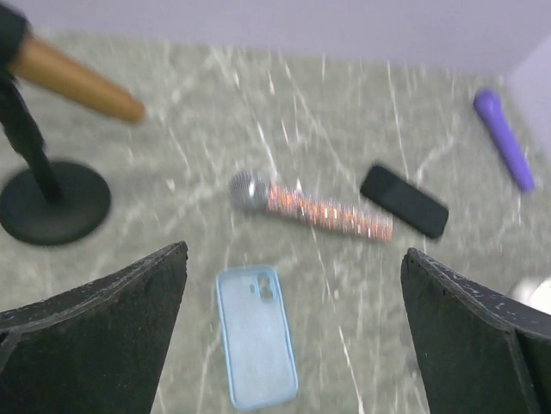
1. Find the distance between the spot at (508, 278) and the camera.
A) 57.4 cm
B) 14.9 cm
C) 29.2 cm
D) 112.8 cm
A
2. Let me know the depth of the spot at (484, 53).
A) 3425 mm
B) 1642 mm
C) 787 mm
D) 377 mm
C
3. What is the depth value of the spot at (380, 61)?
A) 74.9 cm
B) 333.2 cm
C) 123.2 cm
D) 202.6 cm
A
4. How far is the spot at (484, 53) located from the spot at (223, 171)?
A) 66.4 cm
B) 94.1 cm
A
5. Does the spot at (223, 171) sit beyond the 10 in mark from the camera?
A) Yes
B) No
A
